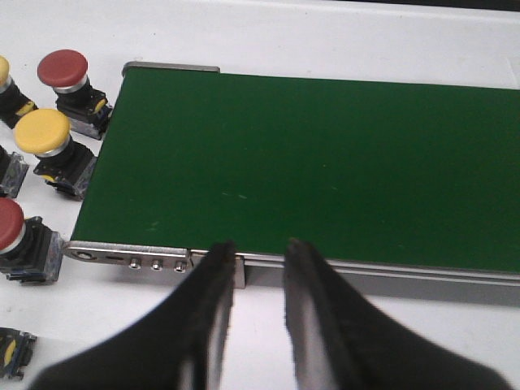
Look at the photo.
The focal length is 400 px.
Let's figure out how wide the yellow button near <42, 130> is.

1.4 in.

Kindly provide the distance between the red button near <62, 69> and the yellow button near <42, 130>.

2.3 in.

What's the z-distance of the red button near <62, 69> from the camera?

12.4 in.

How much distance separates the camera from the yellow button near <42, 130>?

11.3 in.

